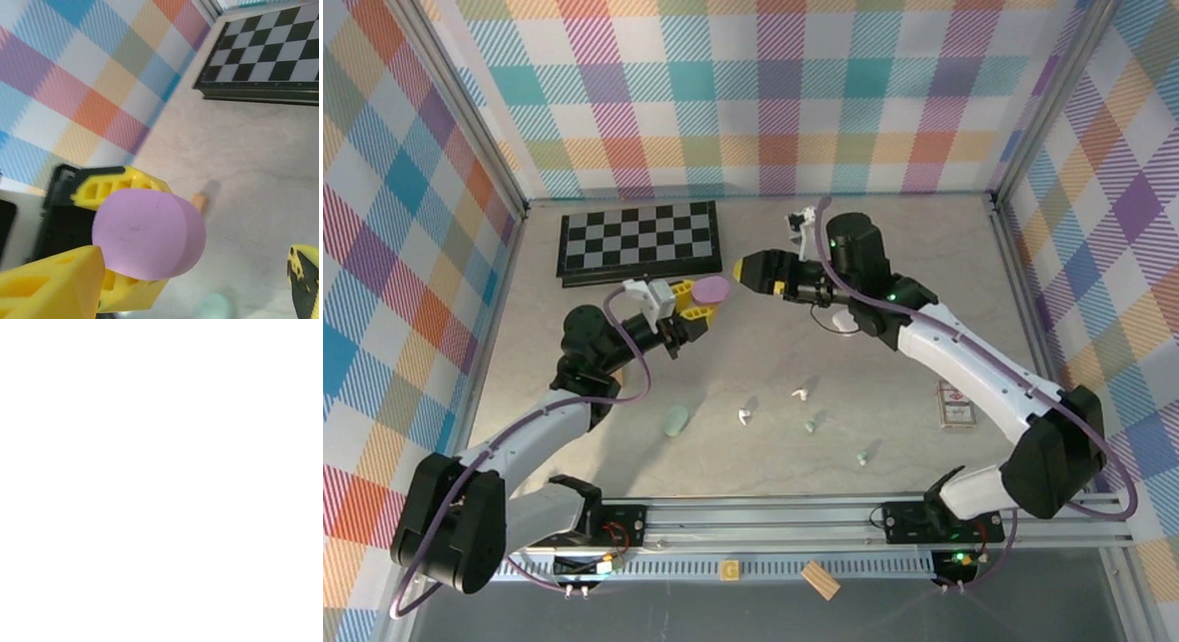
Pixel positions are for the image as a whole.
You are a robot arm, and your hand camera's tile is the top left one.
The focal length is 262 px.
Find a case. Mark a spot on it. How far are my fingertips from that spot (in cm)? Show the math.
Where the fingertips would meet: at (195, 258), depth: about 9.3 cm
Case: at (148, 232), depth: about 11.6 cm
Forward = object depth - fingertip depth = 11.6 - 9.3 = 2.3 cm
Right of the fingertips: about -2.0 cm
Down from the fingertips: about -0.3 cm
Distance = sqrt(forward^2 + right^2 + down^2) = sqrt(2.3^2 + (-2.0)^2 + (-0.3)^2) = 3.1 cm
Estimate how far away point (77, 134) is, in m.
0.62
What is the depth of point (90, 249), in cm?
8.4
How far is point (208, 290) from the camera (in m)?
0.39
